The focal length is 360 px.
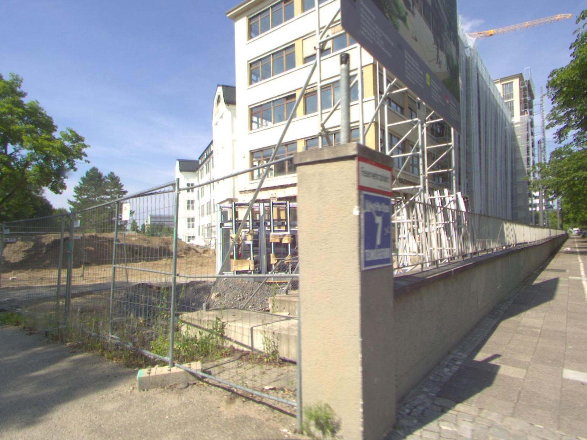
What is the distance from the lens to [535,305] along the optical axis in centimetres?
713

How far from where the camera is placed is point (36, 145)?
21105 millimetres

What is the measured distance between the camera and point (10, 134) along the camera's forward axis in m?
21.1

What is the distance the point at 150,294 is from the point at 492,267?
26.5 feet

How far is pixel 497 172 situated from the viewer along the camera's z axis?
51449 millimetres

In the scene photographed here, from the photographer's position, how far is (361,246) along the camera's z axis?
90.3 inches

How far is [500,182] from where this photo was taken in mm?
55308

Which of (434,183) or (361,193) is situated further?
(434,183)

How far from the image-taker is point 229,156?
43.4 meters

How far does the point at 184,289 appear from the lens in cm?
969

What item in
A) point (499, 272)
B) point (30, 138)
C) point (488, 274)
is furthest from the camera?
point (30, 138)

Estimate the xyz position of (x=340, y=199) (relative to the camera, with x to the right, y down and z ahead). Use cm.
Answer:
(30, -13, 234)

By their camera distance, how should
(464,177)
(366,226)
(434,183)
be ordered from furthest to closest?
(464,177), (434,183), (366,226)

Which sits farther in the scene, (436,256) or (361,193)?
(436,256)

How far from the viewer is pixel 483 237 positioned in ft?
21.9

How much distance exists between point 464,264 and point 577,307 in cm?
383

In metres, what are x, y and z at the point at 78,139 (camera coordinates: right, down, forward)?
(-14.74, -5.29, 24.60)

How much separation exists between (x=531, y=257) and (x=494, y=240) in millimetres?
6048

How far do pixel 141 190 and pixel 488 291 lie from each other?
5.65 meters

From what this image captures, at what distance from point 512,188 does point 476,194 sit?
3481 centimetres

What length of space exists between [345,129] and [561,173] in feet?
74.3

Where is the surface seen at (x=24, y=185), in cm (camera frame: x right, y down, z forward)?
(-1738, -214, 2312)
